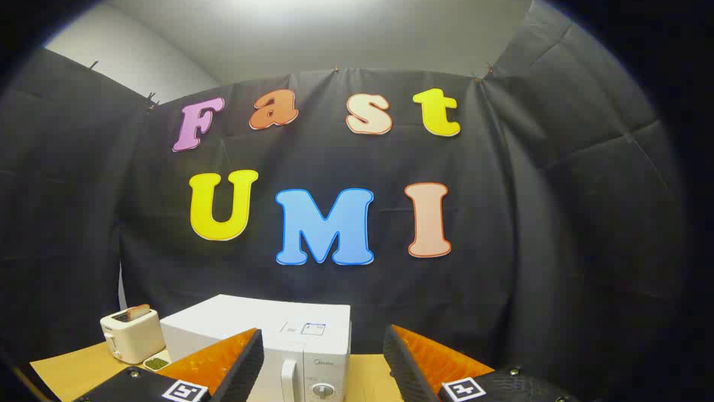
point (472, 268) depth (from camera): 30.1 in
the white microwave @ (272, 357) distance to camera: 13.4 in
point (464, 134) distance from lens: 35.5 in
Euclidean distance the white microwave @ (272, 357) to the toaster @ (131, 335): 20.2 in
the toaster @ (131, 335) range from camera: 14.9 in
